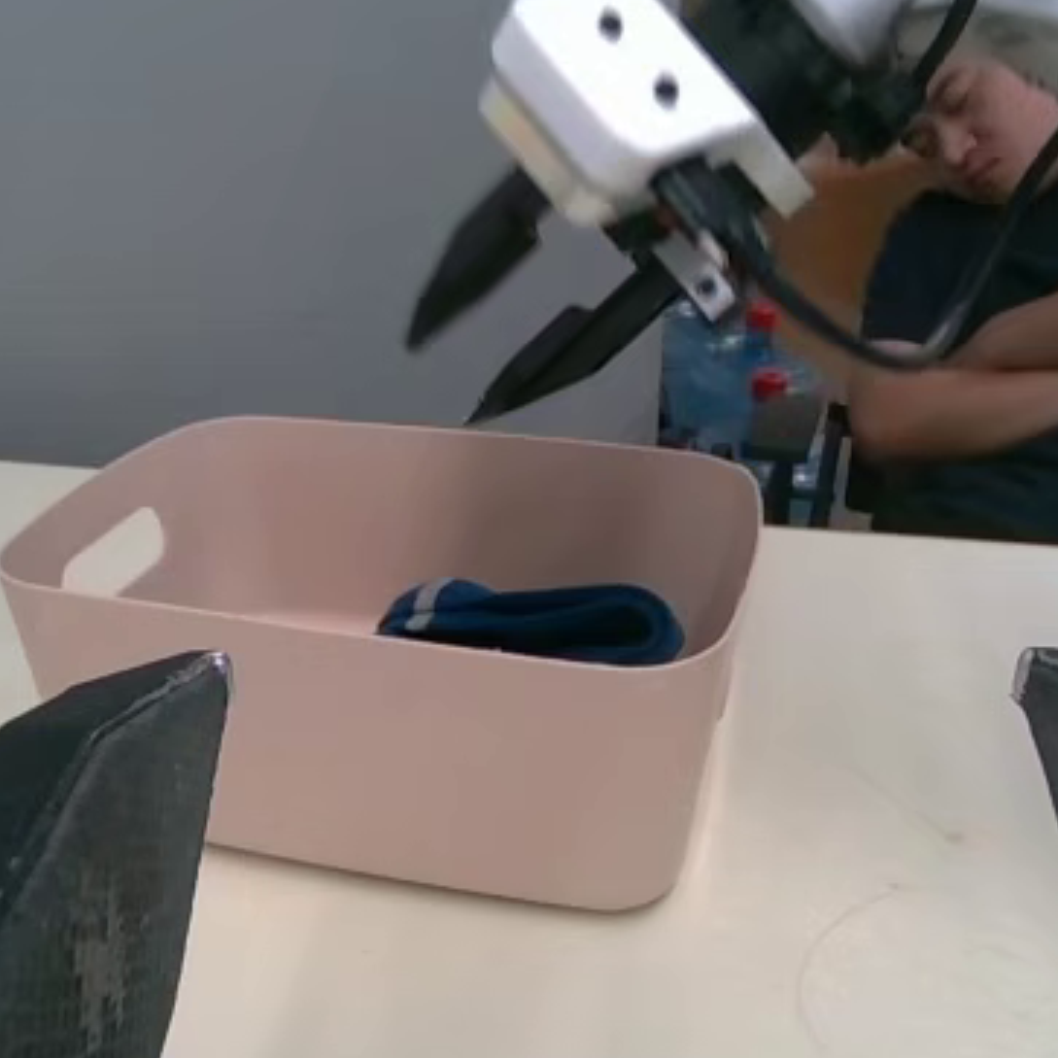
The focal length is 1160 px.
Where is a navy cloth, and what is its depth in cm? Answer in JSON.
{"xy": [572, 622], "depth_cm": 37.9}
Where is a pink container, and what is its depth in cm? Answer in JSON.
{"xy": [365, 526], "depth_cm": 48.2}
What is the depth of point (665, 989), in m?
0.33
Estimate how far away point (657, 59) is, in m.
0.26
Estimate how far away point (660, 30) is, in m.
0.26
